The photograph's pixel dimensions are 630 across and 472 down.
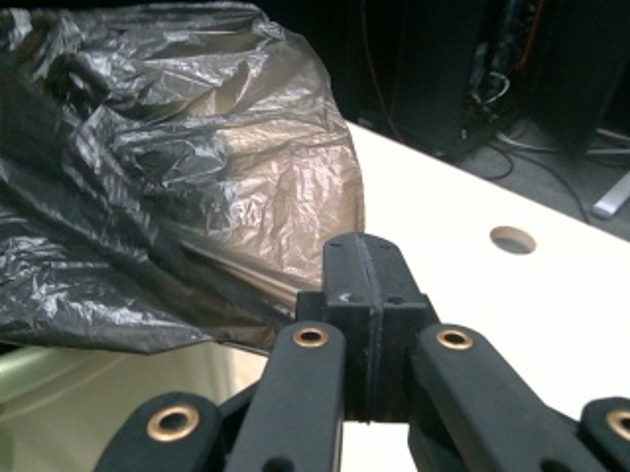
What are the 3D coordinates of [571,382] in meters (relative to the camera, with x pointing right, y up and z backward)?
(0.200, -0.114, -0.331)

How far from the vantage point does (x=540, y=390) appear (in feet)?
1.070

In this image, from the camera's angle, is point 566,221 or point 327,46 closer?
point 566,221

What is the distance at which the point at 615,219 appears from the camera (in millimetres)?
1592

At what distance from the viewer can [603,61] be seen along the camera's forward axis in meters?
1.462

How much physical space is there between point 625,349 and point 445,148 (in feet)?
4.944

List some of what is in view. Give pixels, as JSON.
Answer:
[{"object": "crinkly black bag", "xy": [95, 185]}]

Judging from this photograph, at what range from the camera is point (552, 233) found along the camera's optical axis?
1.545ft

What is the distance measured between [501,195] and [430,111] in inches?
49.45

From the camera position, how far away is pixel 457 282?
16.30 inches

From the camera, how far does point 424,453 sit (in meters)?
0.068

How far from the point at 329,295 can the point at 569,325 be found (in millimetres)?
372

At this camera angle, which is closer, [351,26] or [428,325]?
[428,325]

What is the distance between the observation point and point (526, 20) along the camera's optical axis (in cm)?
179.3

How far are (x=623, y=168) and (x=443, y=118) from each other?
86.2 cm

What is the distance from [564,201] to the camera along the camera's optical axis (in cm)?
166.2

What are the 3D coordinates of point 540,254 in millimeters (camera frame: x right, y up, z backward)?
(235, -19, -445)

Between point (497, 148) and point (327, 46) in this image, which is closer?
point (327, 46)
